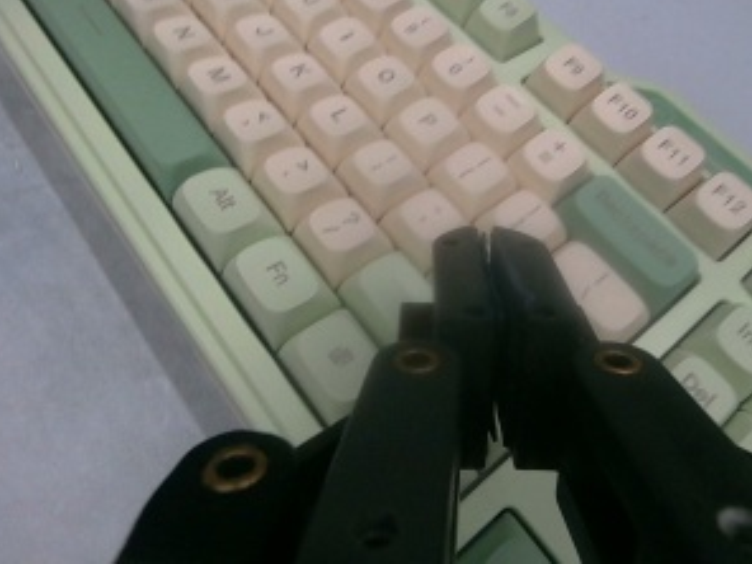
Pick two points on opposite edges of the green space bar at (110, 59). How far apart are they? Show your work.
Physical span ≈ 1.7 cm
Opposite edges: (82, 79), (136, 41)
Span in the image = √((136 - 82)² + (79 - 41)²) = 66 px
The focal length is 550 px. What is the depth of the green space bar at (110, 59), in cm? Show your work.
Distance from the camera = focal length × physical span / span in the image = 550 × 1.7 / 66 = 14.2 cm
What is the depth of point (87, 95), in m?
0.146
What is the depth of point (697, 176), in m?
0.149
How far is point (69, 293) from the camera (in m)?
0.138
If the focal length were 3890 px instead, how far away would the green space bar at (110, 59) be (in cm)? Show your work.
Distance from the camera = focal length × physical span / span in the image = 3890 × 1.7 / 66 = 100.2 cm
